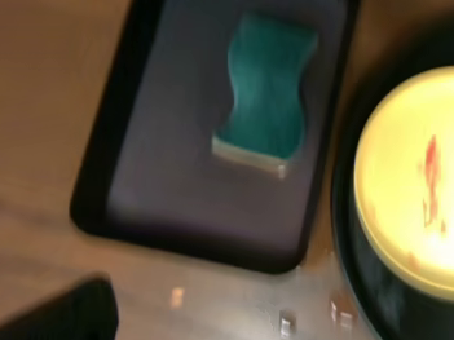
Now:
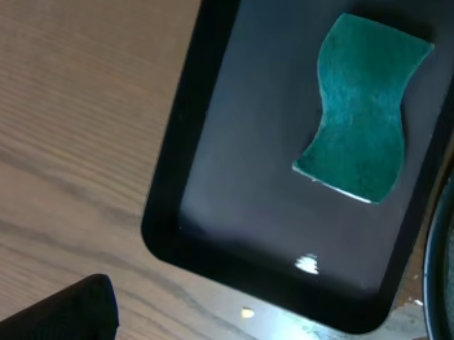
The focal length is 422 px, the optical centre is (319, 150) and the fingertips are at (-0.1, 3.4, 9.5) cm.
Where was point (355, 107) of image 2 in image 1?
[261, 88]
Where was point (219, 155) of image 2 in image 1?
[145, 145]
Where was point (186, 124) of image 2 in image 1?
[114, 119]
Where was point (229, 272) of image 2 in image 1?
[160, 242]
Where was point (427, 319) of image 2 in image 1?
[342, 268]
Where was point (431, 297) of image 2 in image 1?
[343, 248]
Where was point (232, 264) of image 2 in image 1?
[161, 239]
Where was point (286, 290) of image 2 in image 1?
[213, 251]
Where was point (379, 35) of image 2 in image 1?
[275, 31]
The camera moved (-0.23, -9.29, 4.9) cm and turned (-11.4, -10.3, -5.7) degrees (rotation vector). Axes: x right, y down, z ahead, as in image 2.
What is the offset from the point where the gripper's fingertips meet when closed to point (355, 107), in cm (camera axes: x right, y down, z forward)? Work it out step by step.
Match in image 1: (261, 88)
Lens distortion: small
Corrected for the turn = (261, 88) rotated by (11.4, 10.3, 5.7) degrees = (347, -3)
Disparity in y = -3 - 107 = -110 px
Pixels from centre = -3 - 150 = -153 px
Depth = (focal length * move down - pixels from centre * move ahead) / disparity = (422 * (-9.29) - (-153) * 4.9) / (-110) = (-3920.38 - (-749.7)) / (-110) = -3170.68 / (-110) = 28.8 cm
Right of the camera = (x - centre x) * depth / focal length = (355 - 319) * 28.8 / 422 = 2.5 cm
Down from the camera = (y - centre y) * depth / focal length = (107 - 150) * 28.8 / 422 = -2.9 cm
Offset = (right, down, depth) - fingertips = (2.5, -2.9, 28.8) - (-0.1, 3.4, 9.5) = (2.6, -6.3, 19.3) cm
If I closed now, would that point be between the fingertips? no
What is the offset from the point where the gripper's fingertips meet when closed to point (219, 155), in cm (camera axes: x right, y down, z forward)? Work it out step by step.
Match in image 1: (145, 145)
Lens distortion: small
Corrected for the turn = (145, 145) rotated by (11.4, 10.3, 5.7) degrees = (231, 49)
Disparity in y = 49 - 155 = -106 px
Pixels from centre = 49 - 150 = -101 px
Depth = (focal length * move down - pixels from centre * move ahead) / disparity = (422 * (-9.29) - (-101) * 4.9) / (-106) = (-3920.38 - (-494.9)) / (-106) = -3425.48 / (-106) = 32.3 cm
Right of the camera = (x - centre x) * depth / focal length = (219 - 319) * 32.3 / 422 = -7.7 cm
Down from the camera = (y - centre y) * depth / focal length = (155 - 150) * 32.3 / 422 = 0.4 cm
Offset = (right, down, depth) - fingertips = (-7.7, 0.4, 32.3) - (-0.1, 3.4, 9.5) = (-7.6, -3.0, 22.8) cm
If I closed now, would that point be between the fingertips? no
